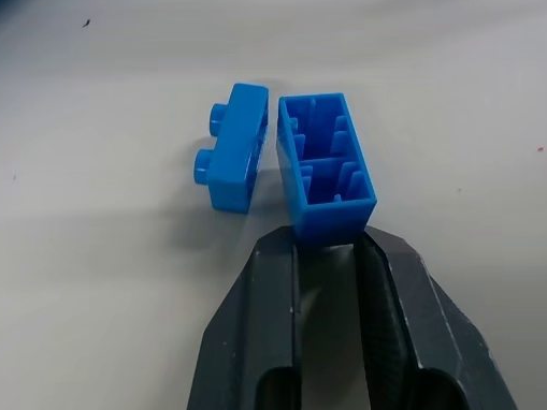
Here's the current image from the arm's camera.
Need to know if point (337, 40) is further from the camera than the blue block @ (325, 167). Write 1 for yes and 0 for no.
1
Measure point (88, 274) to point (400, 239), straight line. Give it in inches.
roughly 3 inches
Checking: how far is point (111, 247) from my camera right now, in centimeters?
roughly 10 centimeters
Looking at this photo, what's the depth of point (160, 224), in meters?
roughly 0.11 meters
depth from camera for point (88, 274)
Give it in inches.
roughly 4 inches
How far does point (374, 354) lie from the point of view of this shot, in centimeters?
roughly 7 centimeters
